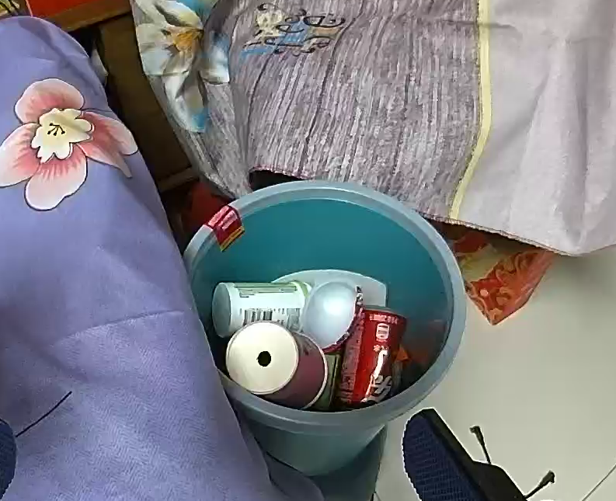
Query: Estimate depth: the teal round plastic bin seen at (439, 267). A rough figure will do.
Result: 398 mm
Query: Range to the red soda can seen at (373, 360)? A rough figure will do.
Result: 407 mm
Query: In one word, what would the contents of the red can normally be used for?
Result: Drinking
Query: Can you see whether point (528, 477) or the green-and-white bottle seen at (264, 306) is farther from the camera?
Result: Point (528, 477)
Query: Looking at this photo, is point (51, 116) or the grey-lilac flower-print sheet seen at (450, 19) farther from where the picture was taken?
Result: The grey-lilac flower-print sheet seen at (450, 19)
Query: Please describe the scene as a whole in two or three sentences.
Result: A teal bin stands on a light-coloured floor and holds a red can, a white container with a green label and other cylindrical items. A lilac cloth with a pink flower hangs to its left, and a grey patterned cloth is draped behind it. Dark gripper parts appear along the lower edge of the view.
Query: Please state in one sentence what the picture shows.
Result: The picture shows a round teal bin holding several containers, standing on a pale floor between draped fabrics.
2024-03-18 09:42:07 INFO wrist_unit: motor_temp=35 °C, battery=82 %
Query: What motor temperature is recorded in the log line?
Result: The recorded motor temperature is 35 °C.
